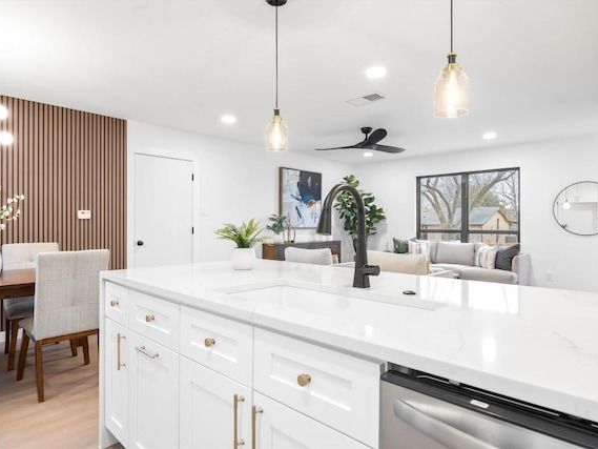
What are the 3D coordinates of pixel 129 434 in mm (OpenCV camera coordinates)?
(-774, 962, 1715)

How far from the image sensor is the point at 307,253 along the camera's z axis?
3.69 metres

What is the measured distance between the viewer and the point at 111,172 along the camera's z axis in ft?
14.6

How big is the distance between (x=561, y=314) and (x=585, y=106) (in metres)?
4.05

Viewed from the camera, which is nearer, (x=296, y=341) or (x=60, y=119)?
(x=296, y=341)

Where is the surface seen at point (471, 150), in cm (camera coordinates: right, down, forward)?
(292, -125, 638)

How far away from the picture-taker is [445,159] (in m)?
6.69

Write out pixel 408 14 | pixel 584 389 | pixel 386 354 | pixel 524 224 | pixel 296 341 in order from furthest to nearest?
pixel 524 224 > pixel 408 14 > pixel 296 341 > pixel 386 354 > pixel 584 389

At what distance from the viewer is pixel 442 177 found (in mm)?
6808

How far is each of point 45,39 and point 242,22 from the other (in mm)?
1357

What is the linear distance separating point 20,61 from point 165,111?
1501 millimetres

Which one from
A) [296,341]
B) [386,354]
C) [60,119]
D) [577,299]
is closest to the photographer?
[386,354]

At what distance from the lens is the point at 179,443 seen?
142 cm

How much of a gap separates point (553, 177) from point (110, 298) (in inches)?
239

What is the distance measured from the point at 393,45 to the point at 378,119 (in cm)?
187

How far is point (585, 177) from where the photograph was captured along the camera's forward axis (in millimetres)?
5310

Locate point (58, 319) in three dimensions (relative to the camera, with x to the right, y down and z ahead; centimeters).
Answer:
(-168, 66, 262)

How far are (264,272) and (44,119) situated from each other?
3.43m

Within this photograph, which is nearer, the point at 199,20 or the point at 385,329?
the point at 385,329

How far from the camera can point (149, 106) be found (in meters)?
4.02

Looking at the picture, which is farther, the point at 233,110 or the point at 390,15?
the point at 233,110

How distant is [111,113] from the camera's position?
424cm

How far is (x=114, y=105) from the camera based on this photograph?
396 centimetres
